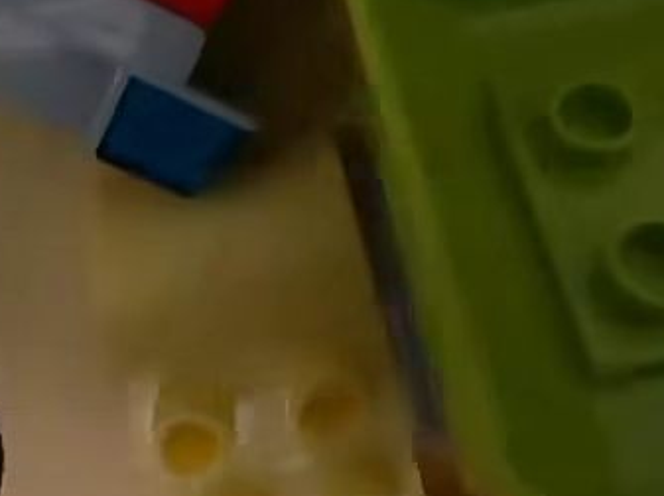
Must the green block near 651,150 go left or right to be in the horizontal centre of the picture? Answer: Left.
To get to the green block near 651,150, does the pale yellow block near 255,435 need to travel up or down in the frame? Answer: Up.
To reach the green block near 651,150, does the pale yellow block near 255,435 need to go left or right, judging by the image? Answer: Right.
